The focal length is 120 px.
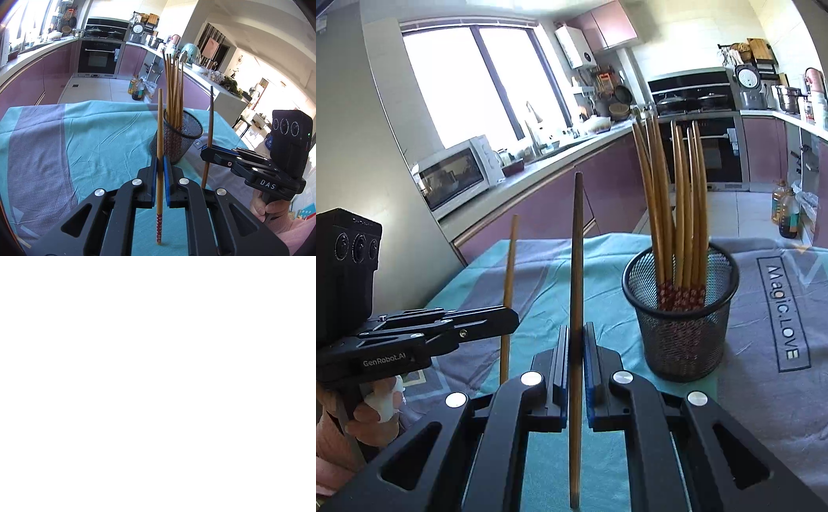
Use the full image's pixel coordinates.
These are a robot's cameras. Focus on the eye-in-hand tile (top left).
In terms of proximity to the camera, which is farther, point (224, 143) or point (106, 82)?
point (106, 82)

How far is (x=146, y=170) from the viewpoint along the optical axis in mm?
93

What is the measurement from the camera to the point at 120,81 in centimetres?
220.2

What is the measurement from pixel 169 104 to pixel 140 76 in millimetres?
2075

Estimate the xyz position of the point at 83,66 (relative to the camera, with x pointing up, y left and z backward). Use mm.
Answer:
(1151, 1417, -1756)

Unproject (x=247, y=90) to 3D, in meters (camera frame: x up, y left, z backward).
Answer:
(1.537, -3.741, -3.929)

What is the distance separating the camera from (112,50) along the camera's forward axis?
5.912ft

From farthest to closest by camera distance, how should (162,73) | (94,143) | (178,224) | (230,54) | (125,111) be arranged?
1. (230,54)
2. (162,73)
3. (125,111)
4. (94,143)
5. (178,224)

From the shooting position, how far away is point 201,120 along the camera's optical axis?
1.463ft

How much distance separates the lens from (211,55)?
3254 mm

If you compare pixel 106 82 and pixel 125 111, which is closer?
pixel 125 111

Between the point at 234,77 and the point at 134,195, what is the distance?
5.387 meters

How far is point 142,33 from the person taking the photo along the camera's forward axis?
6.566 ft

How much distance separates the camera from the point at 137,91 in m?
1.809

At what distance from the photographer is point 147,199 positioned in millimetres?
66

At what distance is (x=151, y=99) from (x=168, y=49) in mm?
824

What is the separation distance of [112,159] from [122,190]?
0.157 metres
